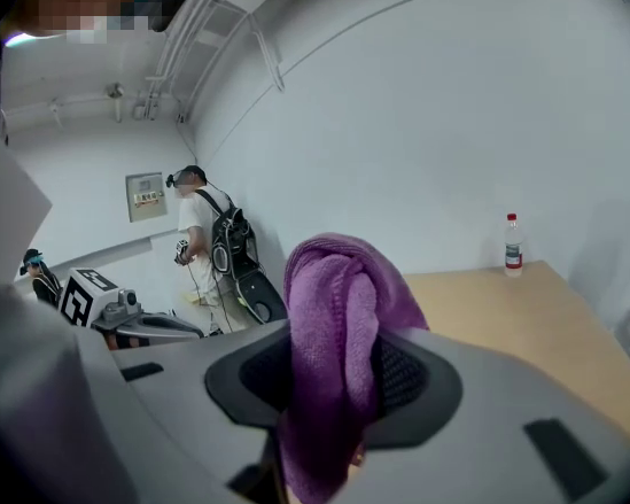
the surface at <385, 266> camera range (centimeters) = 10.3
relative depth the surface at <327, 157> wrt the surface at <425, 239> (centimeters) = 17.2
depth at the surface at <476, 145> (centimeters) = 41.7
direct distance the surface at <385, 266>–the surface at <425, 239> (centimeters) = 73.6
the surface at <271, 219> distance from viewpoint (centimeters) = 131.3
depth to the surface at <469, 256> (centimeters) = 57.3
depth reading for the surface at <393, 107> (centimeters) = 56.1
